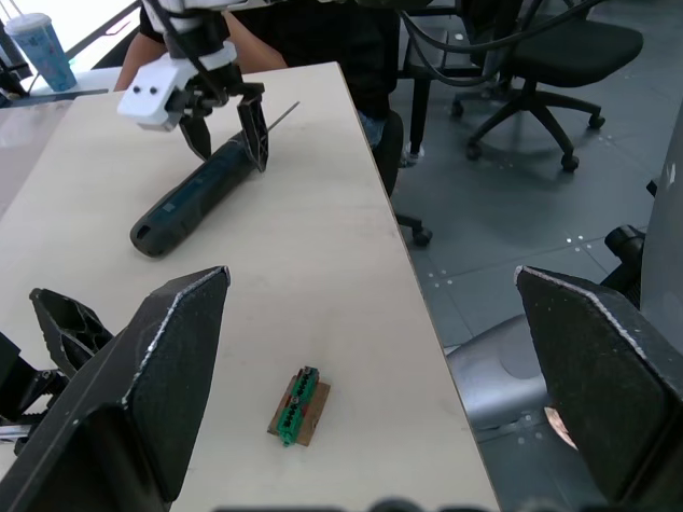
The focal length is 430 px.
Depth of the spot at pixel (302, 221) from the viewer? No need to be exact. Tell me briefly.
About 396 mm from the camera.

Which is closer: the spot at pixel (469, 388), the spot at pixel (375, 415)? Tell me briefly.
The spot at pixel (375, 415), I think.

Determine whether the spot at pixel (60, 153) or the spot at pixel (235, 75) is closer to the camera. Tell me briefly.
Looks like the spot at pixel (235, 75).

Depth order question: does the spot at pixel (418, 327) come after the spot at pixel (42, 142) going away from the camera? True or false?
False

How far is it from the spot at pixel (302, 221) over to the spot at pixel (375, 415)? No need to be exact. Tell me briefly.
Around 194 mm, point to point.

